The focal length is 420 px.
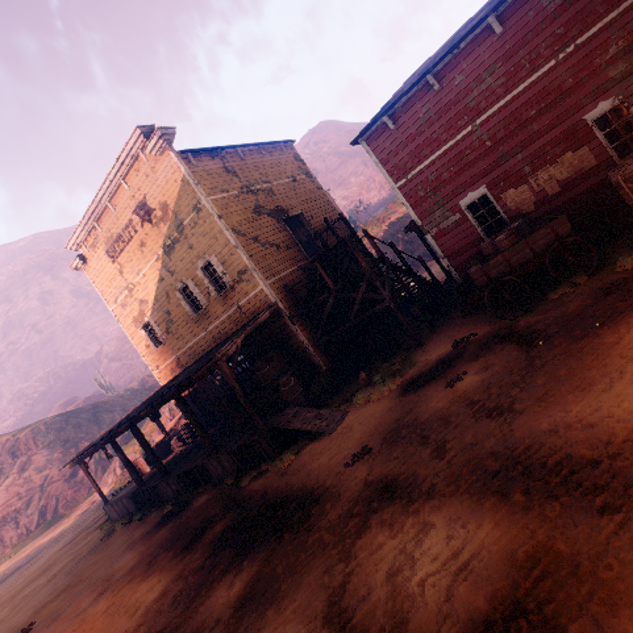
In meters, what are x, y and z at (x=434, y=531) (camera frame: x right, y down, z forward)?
(1.60, 2.85, 5.94)

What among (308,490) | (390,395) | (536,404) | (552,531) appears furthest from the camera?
(390,395)

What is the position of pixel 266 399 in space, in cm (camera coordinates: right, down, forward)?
(-177, 286, 1539)

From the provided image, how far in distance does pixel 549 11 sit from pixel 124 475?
3866 cm

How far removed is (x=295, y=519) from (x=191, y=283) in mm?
11843

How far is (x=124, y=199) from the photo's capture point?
18.5 metres

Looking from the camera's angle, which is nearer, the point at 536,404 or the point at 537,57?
the point at 536,404

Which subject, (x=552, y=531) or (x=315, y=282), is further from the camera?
(x=315, y=282)

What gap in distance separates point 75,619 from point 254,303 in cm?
1058

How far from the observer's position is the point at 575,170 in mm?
11191

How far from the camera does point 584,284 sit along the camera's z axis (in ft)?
32.8

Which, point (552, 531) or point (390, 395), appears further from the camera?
point (390, 395)

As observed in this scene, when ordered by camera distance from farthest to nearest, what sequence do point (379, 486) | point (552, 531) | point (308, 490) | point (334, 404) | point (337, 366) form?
point (337, 366) → point (334, 404) → point (308, 490) → point (379, 486) → point (552, 531)

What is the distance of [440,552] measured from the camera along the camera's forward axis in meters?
5.53

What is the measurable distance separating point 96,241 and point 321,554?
18.9 metres

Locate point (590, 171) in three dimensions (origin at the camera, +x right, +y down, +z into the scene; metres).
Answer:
(7.56, -4.03, 11.07)

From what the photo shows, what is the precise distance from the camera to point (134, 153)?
1682cm

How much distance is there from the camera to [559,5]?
32.5ft

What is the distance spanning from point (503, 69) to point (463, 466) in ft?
34.9

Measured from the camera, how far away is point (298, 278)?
17.7 meters

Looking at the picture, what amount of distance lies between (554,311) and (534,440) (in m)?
4.79

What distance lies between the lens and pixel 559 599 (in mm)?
4019

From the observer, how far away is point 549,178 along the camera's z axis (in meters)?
11.6
